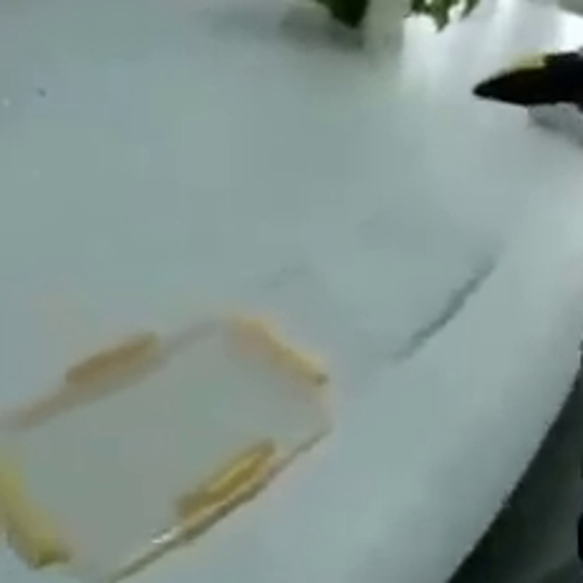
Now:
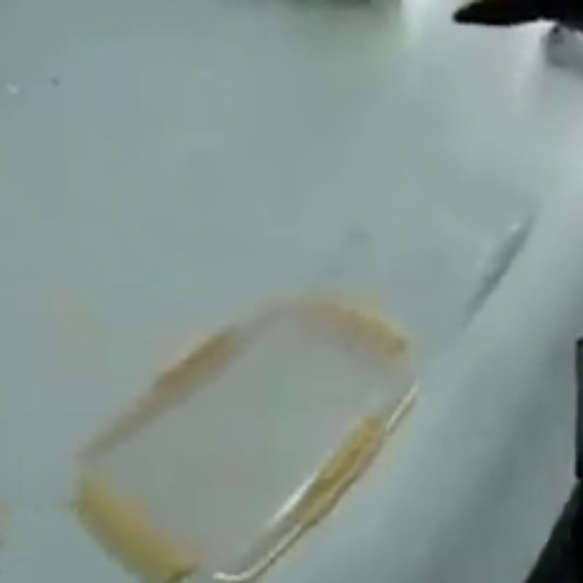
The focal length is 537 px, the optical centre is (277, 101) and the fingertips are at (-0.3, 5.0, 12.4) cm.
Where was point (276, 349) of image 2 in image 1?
[199, 364]
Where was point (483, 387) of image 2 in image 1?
[402, 426]
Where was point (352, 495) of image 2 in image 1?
[238, 514]
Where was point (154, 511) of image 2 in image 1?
[44, 495]
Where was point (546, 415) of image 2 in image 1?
[469, 458]
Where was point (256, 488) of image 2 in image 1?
[144, 492]
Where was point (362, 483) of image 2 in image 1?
[251, 503]
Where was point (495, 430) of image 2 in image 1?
[408, 469]
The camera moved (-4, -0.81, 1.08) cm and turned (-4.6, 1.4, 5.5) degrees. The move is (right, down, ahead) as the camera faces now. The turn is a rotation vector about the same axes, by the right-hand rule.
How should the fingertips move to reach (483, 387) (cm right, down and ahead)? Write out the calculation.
Match in image 1: (402, 426)
Lens distortion: too large to triangulate
Depth ≈ 27.0 cm
Right of the camera ≈ 12.3 cm
Down from the camera ≈ 17.1 cm
From the fingertips = (right, down, depth) − fingertips = (12.3, 17.1, 27.0) − (-0.3, 5.0, 12.4) = (12.6, 12.1, 14.6) cm
Between the fingers? no
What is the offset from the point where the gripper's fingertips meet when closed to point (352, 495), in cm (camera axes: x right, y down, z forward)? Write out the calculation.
Match in image 1: (238, 514)
Lens distortion: too large to triangulate
Depth ≈ 21.2 cm
Right of the camera ≈ 3.7 cm
Down from the camera ≈ 19.6 cm
From the fingertips = (right, down, depth) − fingertips = (3.7, 19.6, 21.2) − (-0.3, 5.0, 12.4) = (4.0, 14.6, 8.8) cm
Between the fingers? no
